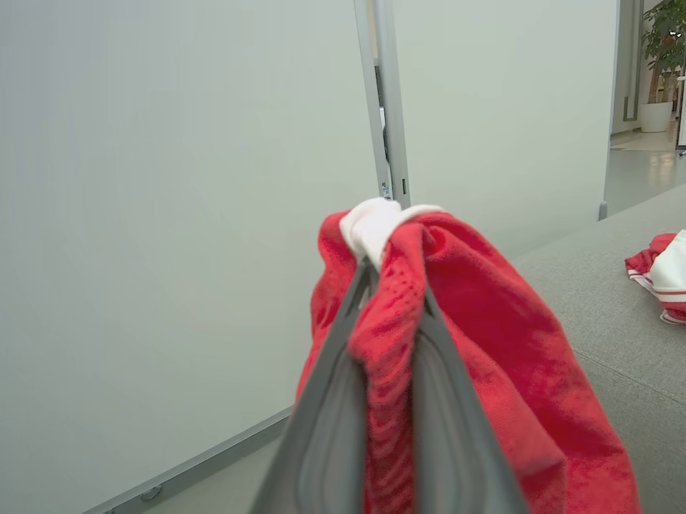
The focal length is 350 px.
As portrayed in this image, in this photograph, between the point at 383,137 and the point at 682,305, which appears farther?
the point at 383,137

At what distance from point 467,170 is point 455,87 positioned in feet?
0.658

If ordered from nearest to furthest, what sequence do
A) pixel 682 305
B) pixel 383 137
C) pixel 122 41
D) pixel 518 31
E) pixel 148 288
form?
pixel 682 305
pixel 122 41
pixel 148 288
pixel 383 137
pixel 518 31

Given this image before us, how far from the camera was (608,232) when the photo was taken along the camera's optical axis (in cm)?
63.1

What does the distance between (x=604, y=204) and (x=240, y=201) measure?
1.281 metres

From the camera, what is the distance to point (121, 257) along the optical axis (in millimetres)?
564

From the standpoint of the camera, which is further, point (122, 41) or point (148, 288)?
point (148, 288)

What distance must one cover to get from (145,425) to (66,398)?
5.19 inches

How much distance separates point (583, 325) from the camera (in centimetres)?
42.7

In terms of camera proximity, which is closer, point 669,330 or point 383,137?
point 669,330

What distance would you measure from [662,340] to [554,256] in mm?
248

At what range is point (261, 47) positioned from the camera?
0.581 metres

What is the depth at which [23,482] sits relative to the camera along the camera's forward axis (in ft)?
1.869

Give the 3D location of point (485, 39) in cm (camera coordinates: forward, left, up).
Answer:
(78.4, -33.9, 52.0)

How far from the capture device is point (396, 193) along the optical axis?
77.3 centimetres

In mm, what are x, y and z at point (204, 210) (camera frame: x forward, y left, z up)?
(605, 227, 78)

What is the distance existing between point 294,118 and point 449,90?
38.0cm

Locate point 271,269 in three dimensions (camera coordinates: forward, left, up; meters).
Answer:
(0.684, 0.133, -0.024)

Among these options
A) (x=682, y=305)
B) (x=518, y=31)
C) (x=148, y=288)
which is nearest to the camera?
(x=682, y=305)

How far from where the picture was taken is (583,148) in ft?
3.525

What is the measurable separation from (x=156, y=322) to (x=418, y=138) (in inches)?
24.58

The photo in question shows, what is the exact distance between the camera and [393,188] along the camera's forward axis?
2.536 ft

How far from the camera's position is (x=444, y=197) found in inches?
32.98
